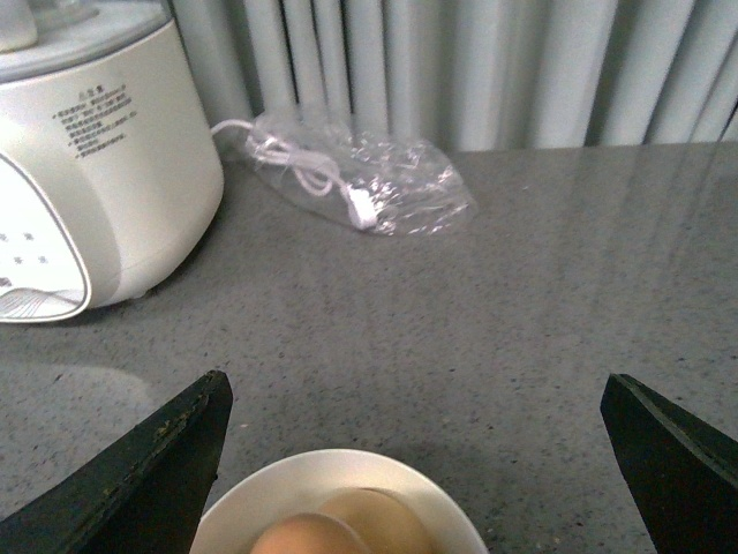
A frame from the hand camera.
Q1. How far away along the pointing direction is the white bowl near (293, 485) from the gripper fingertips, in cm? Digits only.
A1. 4.5

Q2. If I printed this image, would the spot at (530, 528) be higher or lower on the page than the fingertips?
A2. lower

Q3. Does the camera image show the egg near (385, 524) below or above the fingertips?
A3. below

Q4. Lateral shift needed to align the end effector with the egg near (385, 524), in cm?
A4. left 0.2

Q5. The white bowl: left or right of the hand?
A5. left

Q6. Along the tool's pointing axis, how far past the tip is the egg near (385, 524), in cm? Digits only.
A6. 2.7

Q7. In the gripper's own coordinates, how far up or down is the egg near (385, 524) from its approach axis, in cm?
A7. down 9.5

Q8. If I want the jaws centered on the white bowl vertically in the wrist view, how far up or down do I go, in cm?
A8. down 9.7

